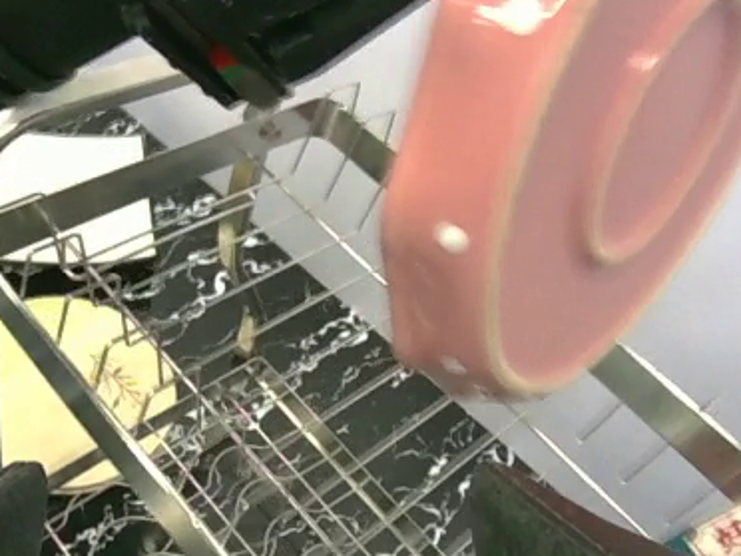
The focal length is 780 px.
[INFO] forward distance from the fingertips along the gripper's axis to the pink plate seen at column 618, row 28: 86 mm.
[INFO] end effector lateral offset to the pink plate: 80 mm to the right.
